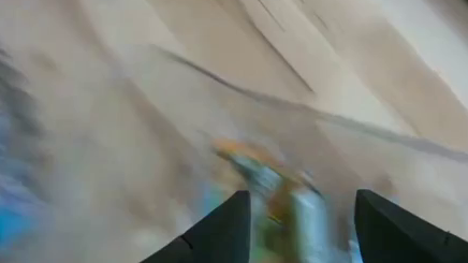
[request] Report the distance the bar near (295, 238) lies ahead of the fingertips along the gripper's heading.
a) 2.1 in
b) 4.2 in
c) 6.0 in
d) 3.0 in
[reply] d
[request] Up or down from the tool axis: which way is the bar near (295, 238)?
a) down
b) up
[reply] a
